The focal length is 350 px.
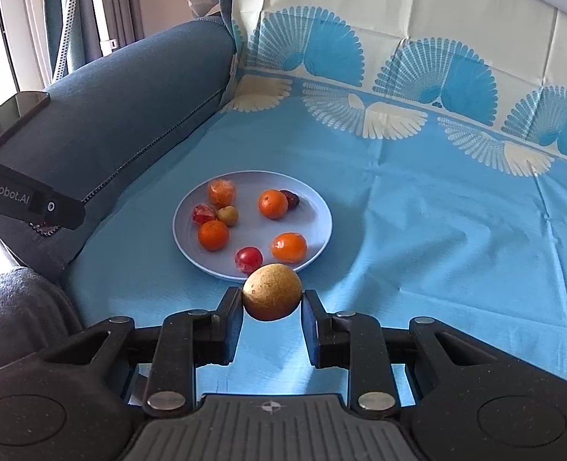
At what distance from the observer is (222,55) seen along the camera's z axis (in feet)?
2.262

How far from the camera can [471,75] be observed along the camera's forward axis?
2.033ft

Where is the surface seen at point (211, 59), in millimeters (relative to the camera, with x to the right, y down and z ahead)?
(-146, -348, 659)

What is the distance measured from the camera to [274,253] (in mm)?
412

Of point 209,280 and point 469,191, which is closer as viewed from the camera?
point 209,280

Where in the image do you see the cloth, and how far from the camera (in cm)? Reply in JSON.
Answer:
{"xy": [489, 238], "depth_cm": 45.3}

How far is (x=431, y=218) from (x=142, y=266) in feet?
1.292

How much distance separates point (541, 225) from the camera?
469mm

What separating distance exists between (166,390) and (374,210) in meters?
0.464

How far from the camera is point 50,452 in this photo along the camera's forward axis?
3.8cm

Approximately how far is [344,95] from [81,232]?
1.920 feet

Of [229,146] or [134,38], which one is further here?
[134,38]

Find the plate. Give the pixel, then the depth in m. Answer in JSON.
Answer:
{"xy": [318, 205], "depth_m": 0.468}

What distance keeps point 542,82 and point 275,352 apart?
73.9cm

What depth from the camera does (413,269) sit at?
41.3 centimetres

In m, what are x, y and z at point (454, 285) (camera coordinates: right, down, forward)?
(0.209, 0.069, 0.397)

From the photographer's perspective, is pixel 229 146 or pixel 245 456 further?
pixel 229 146

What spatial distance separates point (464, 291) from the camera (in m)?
0.390

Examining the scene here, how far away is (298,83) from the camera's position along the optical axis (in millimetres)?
740
